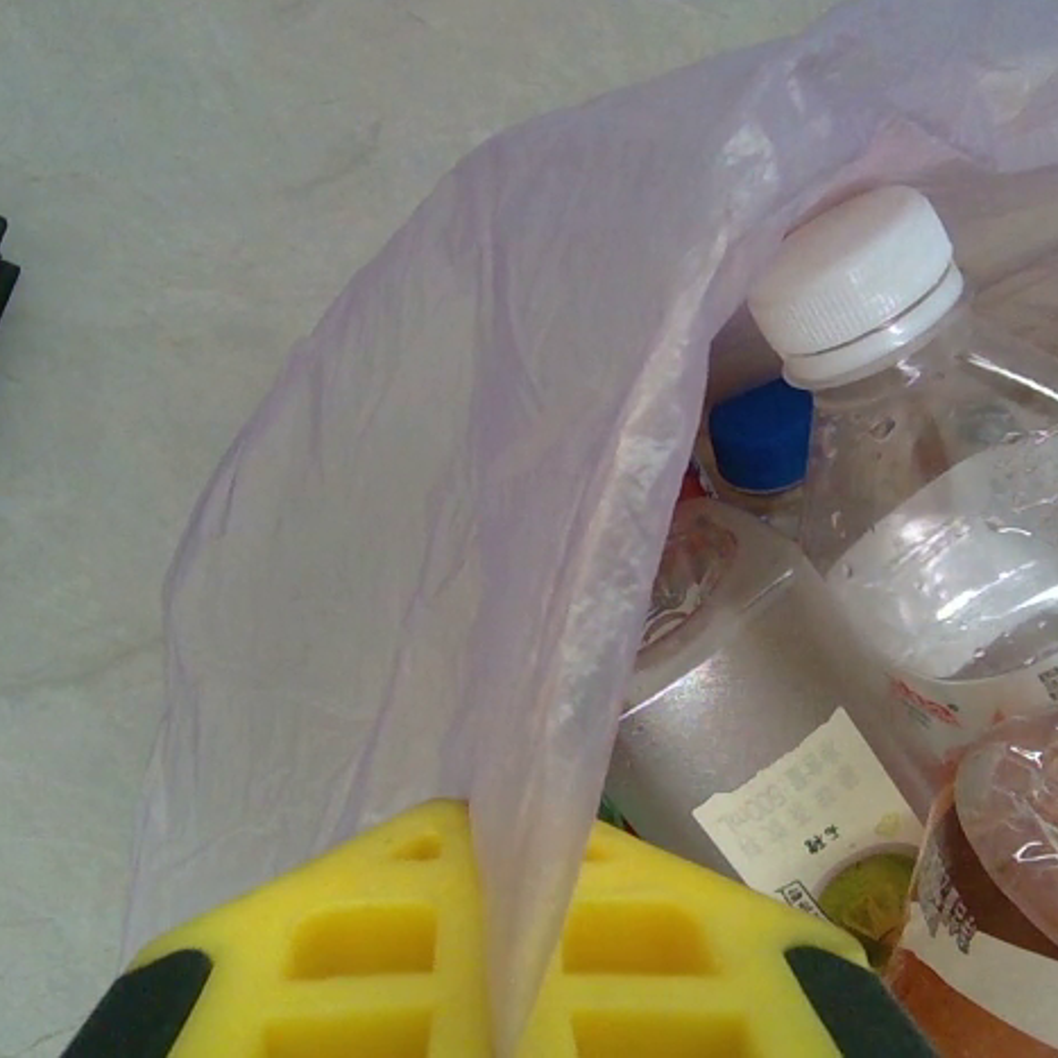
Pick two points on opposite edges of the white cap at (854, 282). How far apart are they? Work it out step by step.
Physical size ≈ 2.4 cm
Edge pixels: (818, 215), (890, 349)
Size in the image = √((890 − 818)² + (349 − 215)²) = 152 px
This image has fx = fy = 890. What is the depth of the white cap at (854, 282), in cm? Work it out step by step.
Distance = focal length × physical size ÷ size in the image = 890 × 2.4 ÷ 152 = 14.1 cm
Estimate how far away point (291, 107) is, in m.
0.411
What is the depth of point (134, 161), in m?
0.381
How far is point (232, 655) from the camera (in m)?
0.345
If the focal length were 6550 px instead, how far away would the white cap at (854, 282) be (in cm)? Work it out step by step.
Distance = focal length × physical size ÷ size in the image = 6550 × 2.4 ÷ 152 = 103.4 cm
